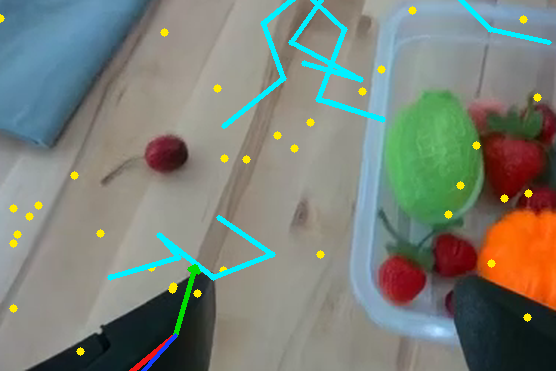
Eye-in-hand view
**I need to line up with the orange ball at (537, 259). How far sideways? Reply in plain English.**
About 10.1 cm to the right, I think.

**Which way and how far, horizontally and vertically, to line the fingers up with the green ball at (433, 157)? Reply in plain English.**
The offset is 5.7 cm to the right and 0.2 cm up.

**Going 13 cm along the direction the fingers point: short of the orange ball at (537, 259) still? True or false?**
False

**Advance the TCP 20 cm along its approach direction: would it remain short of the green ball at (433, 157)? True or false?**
False

